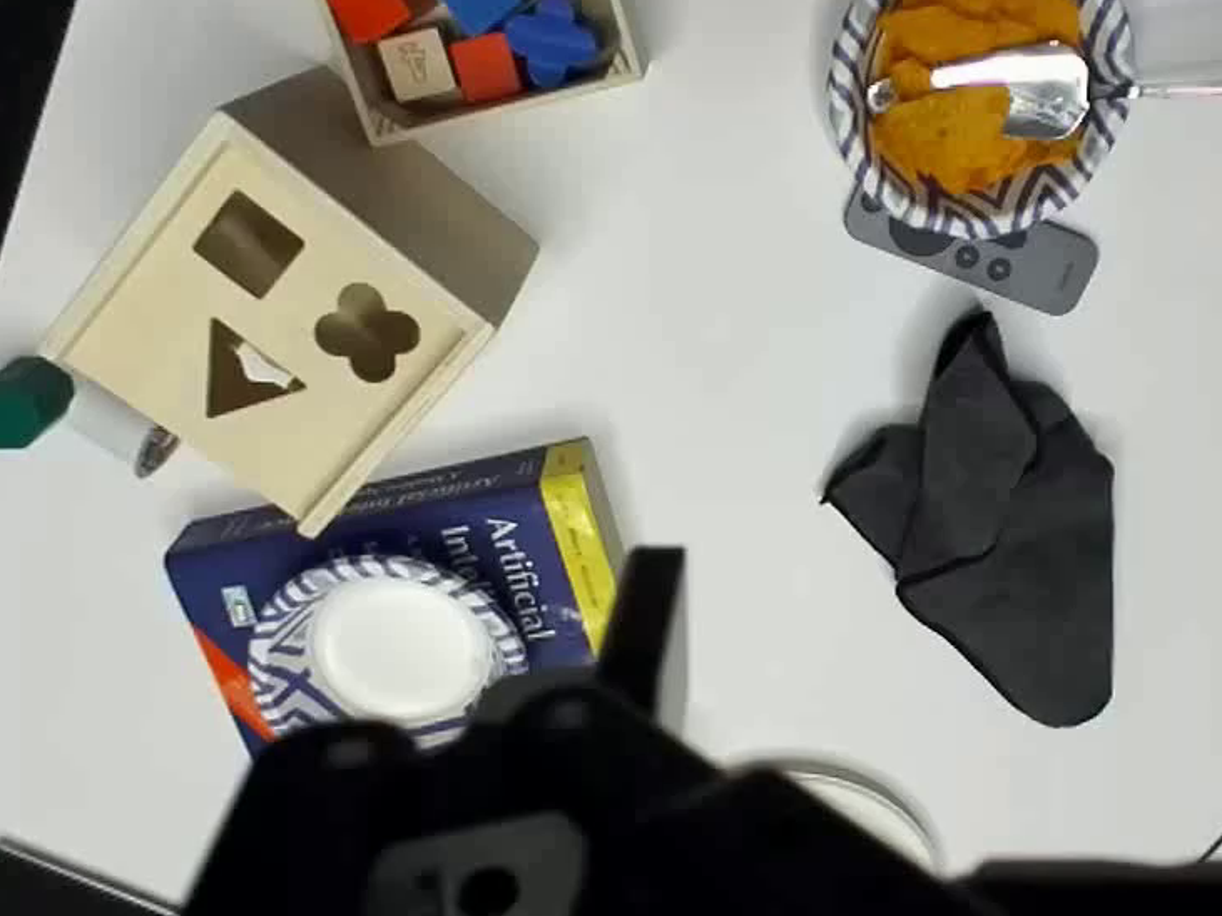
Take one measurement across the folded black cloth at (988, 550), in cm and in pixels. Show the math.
True span ≈ 14.6 cm
Opposite edges: (912, 615), (1104, 453)
Span in pixels = √((1104 − 912)² + (615 − 453)²) = 251 px
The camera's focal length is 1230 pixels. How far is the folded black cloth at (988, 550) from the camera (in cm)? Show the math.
Depth = focal length × true span ÷ span in pixels = 1230 × 14.6 ÷ 251 = 71.5 cm
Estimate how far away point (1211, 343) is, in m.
0.699
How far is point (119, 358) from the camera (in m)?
0.537
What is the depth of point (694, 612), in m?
0.758
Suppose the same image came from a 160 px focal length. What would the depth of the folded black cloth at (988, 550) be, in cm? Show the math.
Depth = focal length × true span ÷ span in pixels = 160 × 14.6 ÷ 251 = 9.3 cm
